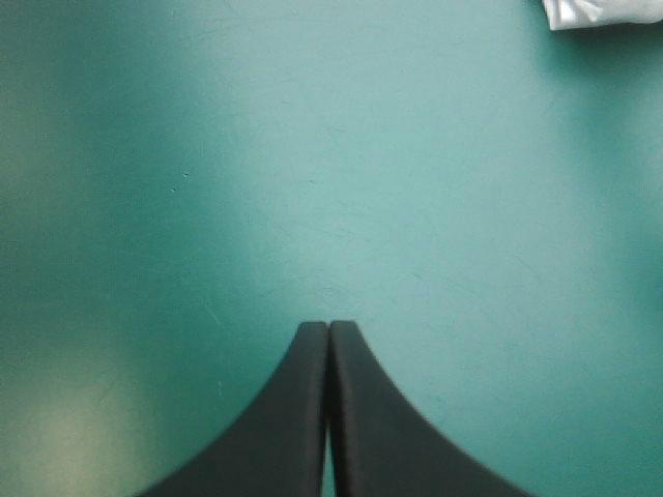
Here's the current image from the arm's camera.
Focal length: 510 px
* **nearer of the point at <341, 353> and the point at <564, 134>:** The point at <341, 353>.
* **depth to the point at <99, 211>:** 14.0 inches.
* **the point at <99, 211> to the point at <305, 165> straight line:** 5.7 inches.
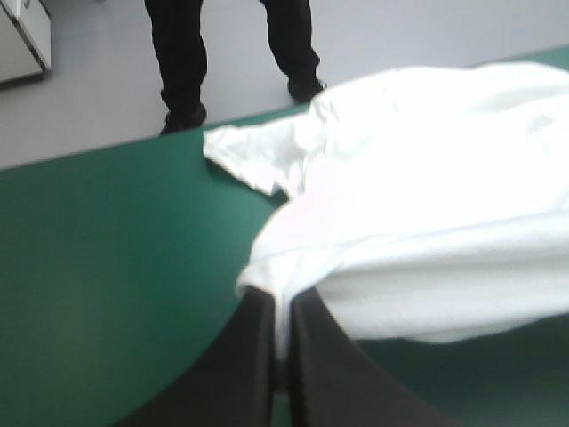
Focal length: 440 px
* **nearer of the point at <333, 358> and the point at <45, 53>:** The point at <333, 358>.
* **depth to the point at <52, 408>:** 12.2 inches.
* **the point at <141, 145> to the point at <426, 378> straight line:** 13.6 inches.
